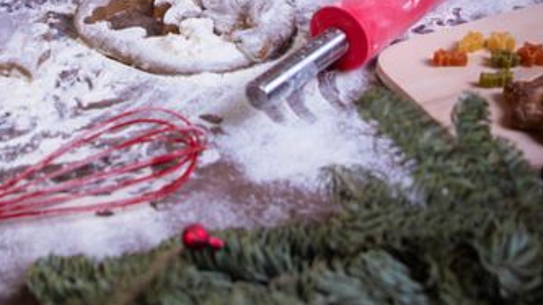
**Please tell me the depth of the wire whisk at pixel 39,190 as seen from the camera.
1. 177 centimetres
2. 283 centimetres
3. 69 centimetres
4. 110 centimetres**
3.

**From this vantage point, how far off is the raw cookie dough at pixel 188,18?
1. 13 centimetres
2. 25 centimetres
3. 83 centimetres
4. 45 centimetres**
3.

